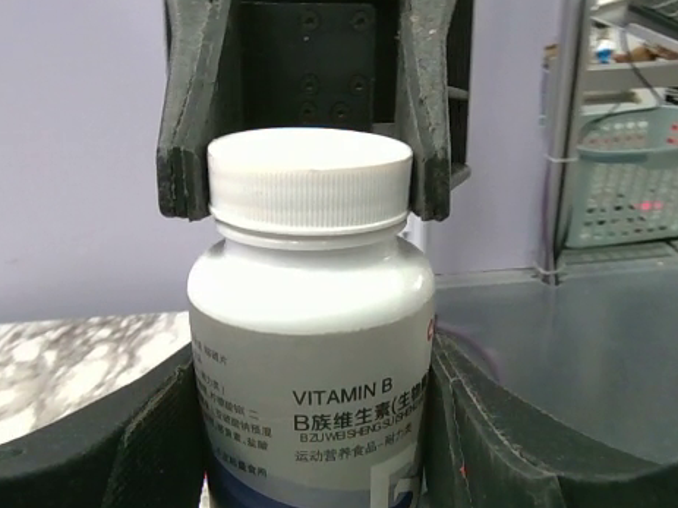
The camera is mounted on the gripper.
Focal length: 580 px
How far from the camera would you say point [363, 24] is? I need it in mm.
167 mm
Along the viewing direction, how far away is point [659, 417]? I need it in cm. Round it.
58 cm
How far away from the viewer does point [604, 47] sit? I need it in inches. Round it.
29 in
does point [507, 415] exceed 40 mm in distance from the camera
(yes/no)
Yes
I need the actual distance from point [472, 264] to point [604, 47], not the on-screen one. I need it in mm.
336 mm
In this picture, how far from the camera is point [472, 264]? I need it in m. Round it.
0.86 m
